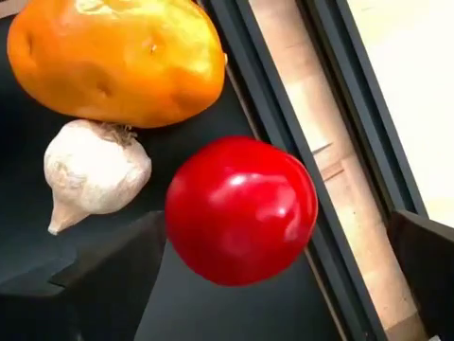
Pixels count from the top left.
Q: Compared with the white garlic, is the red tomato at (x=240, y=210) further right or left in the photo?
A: right
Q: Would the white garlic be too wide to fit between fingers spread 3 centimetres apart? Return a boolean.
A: true
